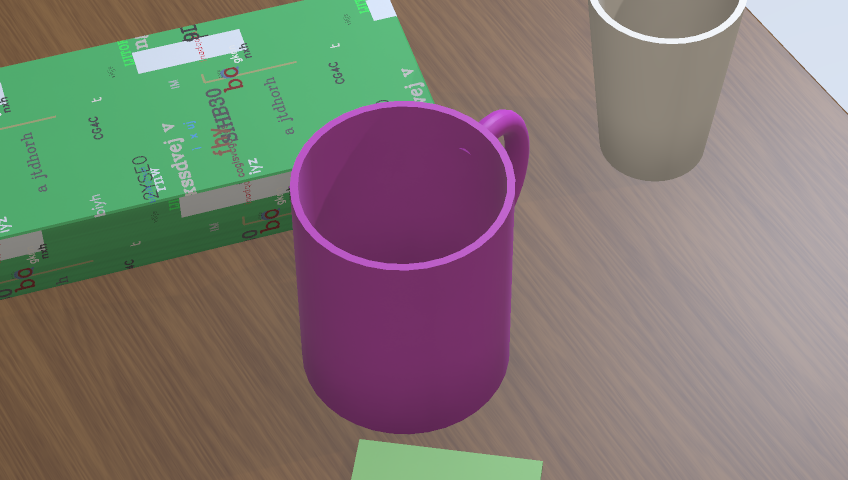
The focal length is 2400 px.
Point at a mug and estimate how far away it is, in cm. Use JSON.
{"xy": [407, 211], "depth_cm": 96.5}
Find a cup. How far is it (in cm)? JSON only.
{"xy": [659, 79], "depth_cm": 96.9}
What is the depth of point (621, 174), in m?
1.030
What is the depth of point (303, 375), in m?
0.963
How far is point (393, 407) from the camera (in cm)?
93.1
